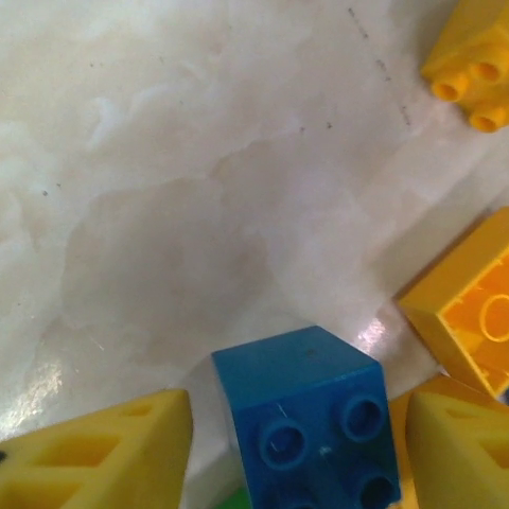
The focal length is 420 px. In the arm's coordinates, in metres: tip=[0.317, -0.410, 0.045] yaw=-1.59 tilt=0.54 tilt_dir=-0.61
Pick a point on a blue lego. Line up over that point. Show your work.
Blue lego: at (308, 424)
Where the gripper would land: (299, 410)
Offset right in the image ≈ -0.004 m
Offset up in the image ≈ 0.003 m
Image right, in the arm's axes = (cos(yaw), sin(yaw)) = (cos(-1.59), sin(-1.59)) = (-0.019, -1.000)
Image up, in the arm's axes = (-sin(yaw), cos(yaw)) = (1.000, -0.019)
Move = offset right * image right + offset up * image up = -0.004 * (-0.019, -1.000) + 0.003 * (1.000, -0.019) = (0.003, 0.004) m
Target = tip + move = (0.317, -0.410) + (0.003, 0.004) = (0.320, -0.406) m
Distance to move = sqrt(0.003^2 + 0.004^2) = 0.005 m
Already lined up (within 0.02 m)? 0.005 < 0.02, so yes
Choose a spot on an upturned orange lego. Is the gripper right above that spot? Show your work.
Upturned orange lego: at (499, 298)
Where the gripper would land: (299, 410)
Offset right in the image ≈ 0.059 m
Offset up in the image ≈ 0.023 m
Image right, in the arm's axes = (cos(yaw), sin(yaw)) = (cos(-1.59), sin(-1.59)) = (-0.019, -1.000)
Image up, in the arm's axes = (-sin(yaw), cos(yaw)) = (1.000, -0.019)
Move = offset right * image right + offset up * image up = 0.059 * (-0.019, -1.000) + 0.023 * (1.000, -0.019) = (0.022, -0.059) m
Target = tip + move = (0.317, -0.410) + (0.022, -0.059) = (0.339, -0.469) m
Distance to move = sqrt(0.022^2 + (-0.059)^2) = 0.063 m
Lined up (within 0.02 m)? 0.063 >= 0.02, so no
